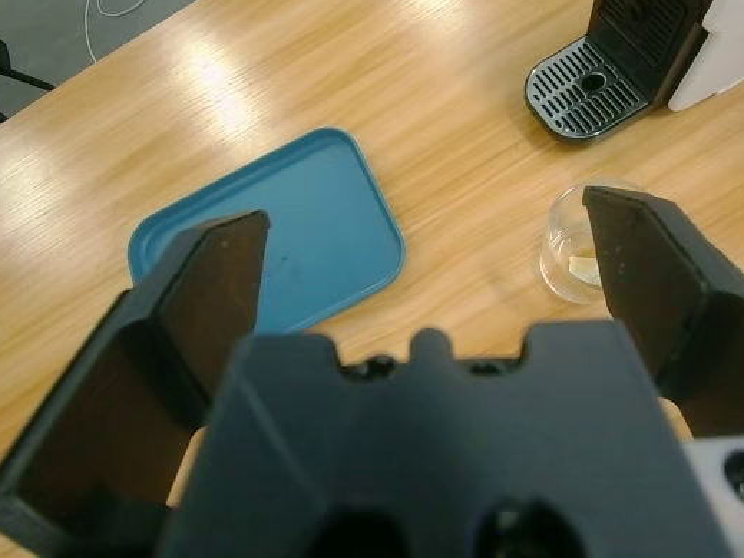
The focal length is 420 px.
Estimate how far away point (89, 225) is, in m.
0.429
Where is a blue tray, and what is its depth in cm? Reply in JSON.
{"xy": [334, 243], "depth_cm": 37.6}
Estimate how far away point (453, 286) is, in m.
0.350
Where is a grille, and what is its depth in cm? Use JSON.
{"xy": [579, 95], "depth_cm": 35.2}
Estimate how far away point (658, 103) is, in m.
0.343
